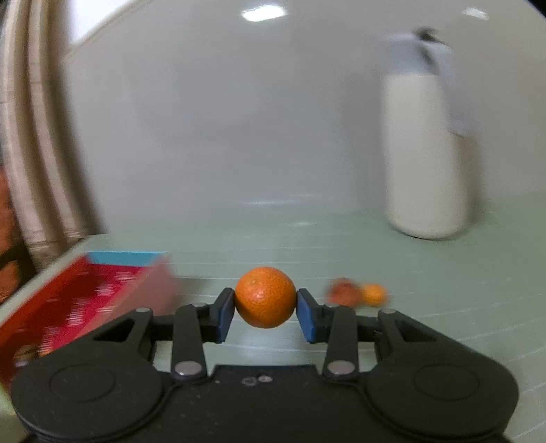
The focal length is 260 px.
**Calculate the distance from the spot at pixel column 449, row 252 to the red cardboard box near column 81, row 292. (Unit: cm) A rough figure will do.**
50 cm

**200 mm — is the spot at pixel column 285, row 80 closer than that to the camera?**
no

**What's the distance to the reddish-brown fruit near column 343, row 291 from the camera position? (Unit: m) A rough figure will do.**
0.21 m

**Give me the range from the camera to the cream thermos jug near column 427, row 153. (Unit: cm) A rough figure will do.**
26 cm

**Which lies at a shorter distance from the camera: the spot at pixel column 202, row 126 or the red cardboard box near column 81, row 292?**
the red cardboard box near column 81, row 292

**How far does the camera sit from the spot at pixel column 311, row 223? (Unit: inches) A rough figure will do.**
16 in

